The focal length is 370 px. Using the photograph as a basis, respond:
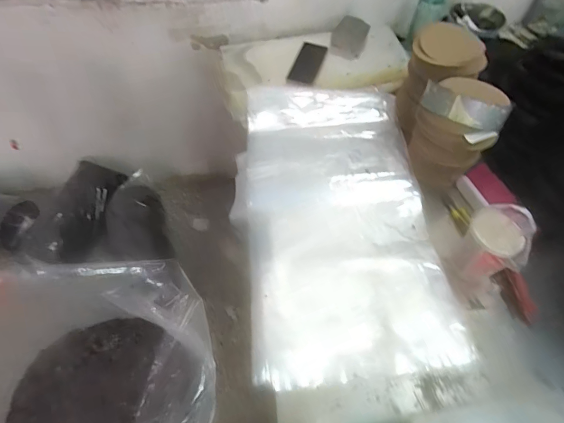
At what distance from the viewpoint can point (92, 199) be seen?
4.403ft

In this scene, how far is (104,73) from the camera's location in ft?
3.91

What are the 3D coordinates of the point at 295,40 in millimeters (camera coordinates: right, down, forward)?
(39, -489, 1055)

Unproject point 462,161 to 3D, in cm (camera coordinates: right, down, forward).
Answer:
(37.7, -10.4, 77.3)

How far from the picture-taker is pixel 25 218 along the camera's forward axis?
51.07 inches

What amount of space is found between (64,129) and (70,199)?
0.26 meters

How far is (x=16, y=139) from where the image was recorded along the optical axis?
1.38 m

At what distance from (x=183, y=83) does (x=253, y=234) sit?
0.71 meters

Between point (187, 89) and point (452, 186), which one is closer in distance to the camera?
point (452, 186)

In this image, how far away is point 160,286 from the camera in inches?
15.05

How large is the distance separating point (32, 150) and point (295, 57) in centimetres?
108.9

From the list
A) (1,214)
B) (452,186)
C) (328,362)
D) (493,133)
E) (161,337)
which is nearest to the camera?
(161,337)

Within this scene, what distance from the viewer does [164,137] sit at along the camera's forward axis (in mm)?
1460

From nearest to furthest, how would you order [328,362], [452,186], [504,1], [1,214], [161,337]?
[161,337] → [328,362] → [452,186] → [504,1] → [1,214]

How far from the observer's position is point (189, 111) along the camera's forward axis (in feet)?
4.42

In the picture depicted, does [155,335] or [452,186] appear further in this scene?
[452,186]

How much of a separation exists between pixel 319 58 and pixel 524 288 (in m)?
0.75

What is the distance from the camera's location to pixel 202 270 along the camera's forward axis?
1.43 meters

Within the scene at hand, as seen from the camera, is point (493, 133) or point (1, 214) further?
point (1, 214)

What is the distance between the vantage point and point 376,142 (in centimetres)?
90.9

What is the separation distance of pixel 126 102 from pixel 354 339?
113.8 centimetres

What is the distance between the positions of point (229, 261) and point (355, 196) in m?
0.74

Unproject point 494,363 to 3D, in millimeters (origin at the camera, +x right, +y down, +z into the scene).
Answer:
(365, 262, 636)
